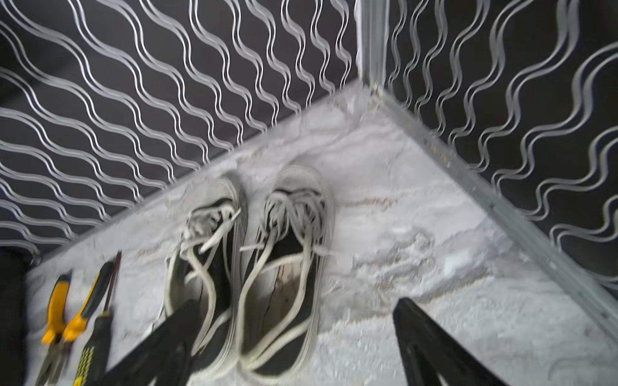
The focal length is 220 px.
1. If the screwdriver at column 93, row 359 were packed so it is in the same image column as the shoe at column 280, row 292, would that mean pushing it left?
No
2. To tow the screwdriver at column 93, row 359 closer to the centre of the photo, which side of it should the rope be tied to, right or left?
Right
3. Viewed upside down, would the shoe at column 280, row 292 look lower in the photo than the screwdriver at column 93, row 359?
Yes
